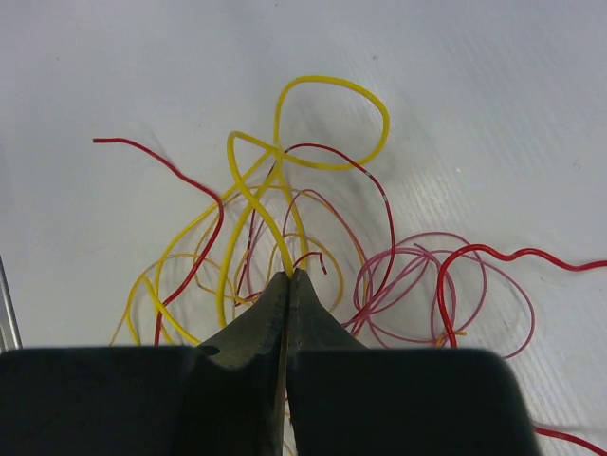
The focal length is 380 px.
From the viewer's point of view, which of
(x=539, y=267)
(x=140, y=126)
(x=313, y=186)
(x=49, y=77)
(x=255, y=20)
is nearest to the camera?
(x=539, y=267)

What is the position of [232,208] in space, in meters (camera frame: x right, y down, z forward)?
(-0.045, -0.014, 0.235)

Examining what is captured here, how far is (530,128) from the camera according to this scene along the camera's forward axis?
18.6 centimetres

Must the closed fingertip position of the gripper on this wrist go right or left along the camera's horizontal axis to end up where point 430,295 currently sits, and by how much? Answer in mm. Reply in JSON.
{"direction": "right", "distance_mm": 70}

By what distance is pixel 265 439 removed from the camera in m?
0.068

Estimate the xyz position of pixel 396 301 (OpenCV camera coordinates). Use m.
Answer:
(0.049, 0.038, 0.200)

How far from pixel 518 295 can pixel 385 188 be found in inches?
3.35

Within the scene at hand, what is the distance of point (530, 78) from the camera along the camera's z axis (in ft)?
0.615

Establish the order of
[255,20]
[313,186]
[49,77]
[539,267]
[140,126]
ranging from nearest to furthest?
[539,267] < [313,186] < [255,20] < [140,126] < [49,77]

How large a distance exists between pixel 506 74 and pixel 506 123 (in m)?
0.026

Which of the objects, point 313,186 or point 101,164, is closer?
point 313,186

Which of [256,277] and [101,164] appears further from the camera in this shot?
[101,164]

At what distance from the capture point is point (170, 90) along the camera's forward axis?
0.847ft

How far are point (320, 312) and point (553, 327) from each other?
14.0 cm

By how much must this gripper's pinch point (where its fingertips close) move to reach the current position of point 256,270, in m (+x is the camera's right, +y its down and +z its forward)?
(-0.024, 0.005, 0.078)

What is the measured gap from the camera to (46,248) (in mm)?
284

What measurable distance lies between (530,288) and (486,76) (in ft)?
0.362

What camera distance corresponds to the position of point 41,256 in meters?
0.286

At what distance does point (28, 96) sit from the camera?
30.4cm

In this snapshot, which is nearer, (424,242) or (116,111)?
(424,242)

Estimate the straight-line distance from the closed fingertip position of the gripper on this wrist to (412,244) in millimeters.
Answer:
81

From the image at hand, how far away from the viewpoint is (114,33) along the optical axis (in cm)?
28.0

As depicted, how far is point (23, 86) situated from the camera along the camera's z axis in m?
0.307

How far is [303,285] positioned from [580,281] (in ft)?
0.459

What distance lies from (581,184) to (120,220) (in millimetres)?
276

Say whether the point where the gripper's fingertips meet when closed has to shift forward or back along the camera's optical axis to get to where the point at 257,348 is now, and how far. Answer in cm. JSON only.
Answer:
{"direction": "back", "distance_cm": 7.4}

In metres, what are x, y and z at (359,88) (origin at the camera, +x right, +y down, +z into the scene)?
(0.031, -0.082, 0.215)
